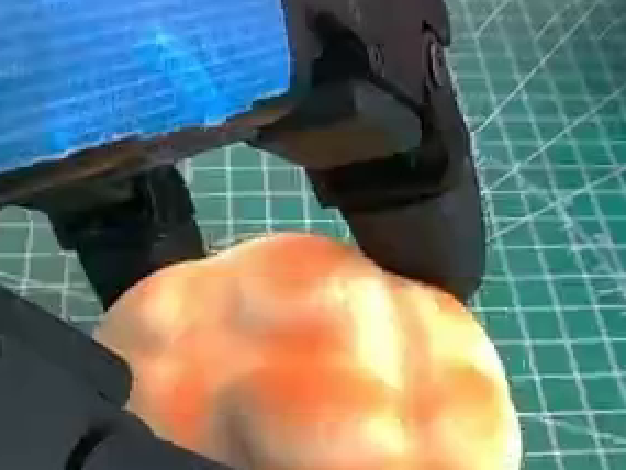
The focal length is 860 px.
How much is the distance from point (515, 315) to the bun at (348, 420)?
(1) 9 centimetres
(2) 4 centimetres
1
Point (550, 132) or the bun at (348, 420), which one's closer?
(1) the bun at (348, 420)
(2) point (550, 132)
1
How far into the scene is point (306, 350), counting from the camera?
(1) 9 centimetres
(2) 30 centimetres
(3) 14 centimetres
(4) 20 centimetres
3
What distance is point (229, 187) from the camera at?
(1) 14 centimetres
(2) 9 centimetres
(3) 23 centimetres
3
